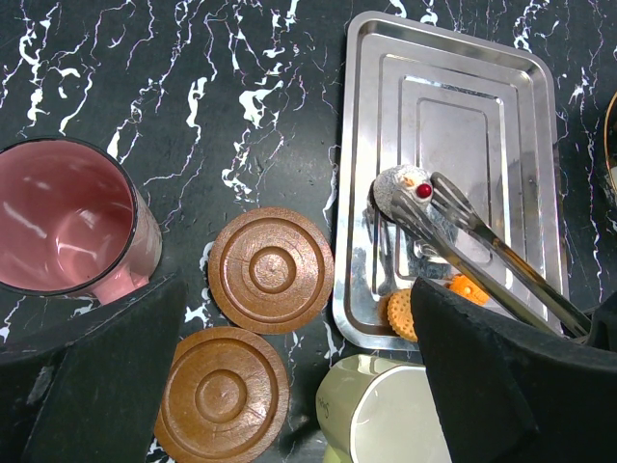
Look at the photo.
Report the depth value at pixel (539, 117). 17.2 in
What's the camera depth reading for pixel (312, 102)? 14.8 in
So how far is pixel (575, 131) from pixel (312, 102)? 12.9 in
whats closer to the camera pixel (575, 131) or pixel (237, 199) Pixel (237, 199)
Give an estimate of the distance between pixel (478, 82) and pixel (237, 199). 12.2 in
Which is closer to the camera if you compare pixel (274, 148) and pixel (45, 400)? Pixel (45, 400)
Guess how far pixel (478, 82) is from the lens. 16.9 in
How far is it from pixel (539, 117) over to pixel (45, 400)? 20.4 in
